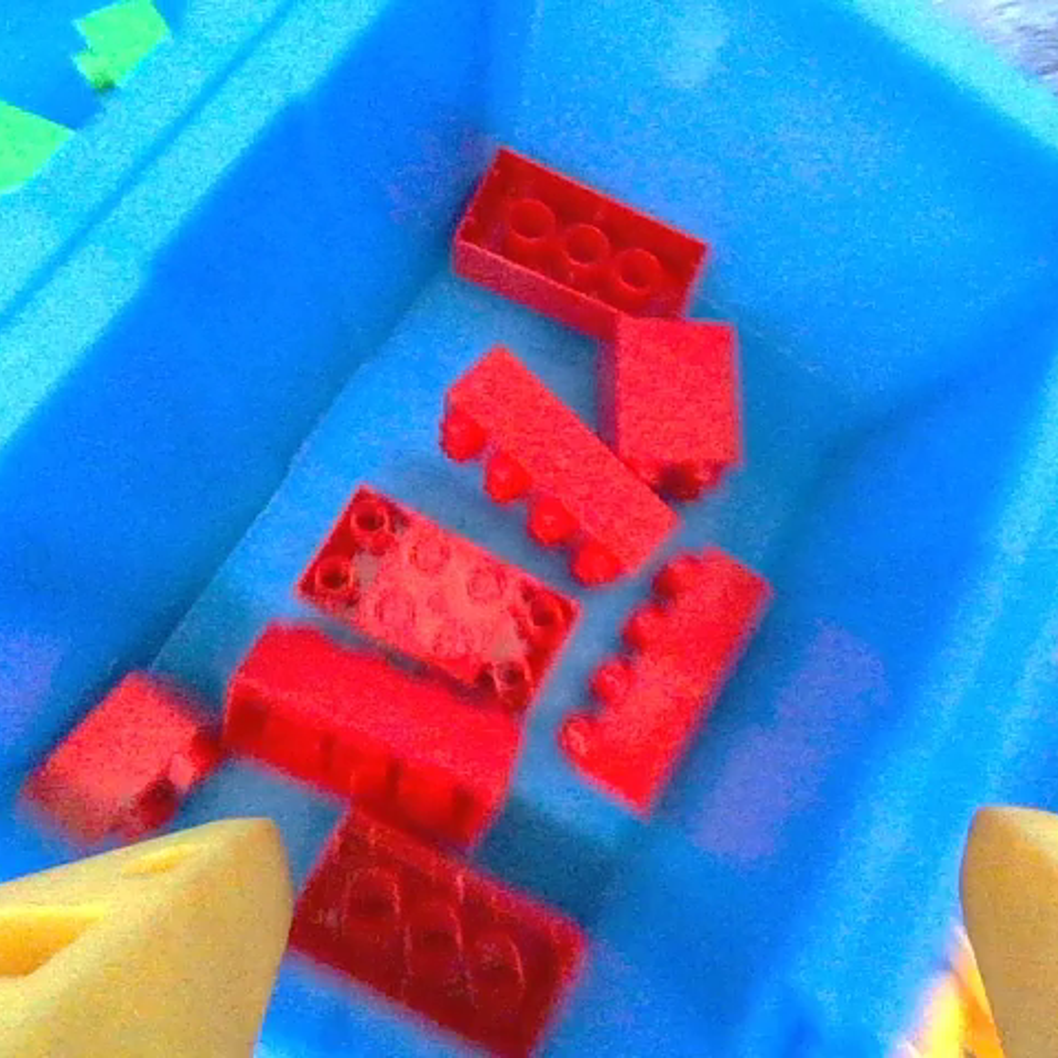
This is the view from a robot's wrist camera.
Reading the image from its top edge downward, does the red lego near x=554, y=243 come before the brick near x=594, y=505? Yes.
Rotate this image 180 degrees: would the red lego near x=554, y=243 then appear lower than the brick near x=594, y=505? Yes.
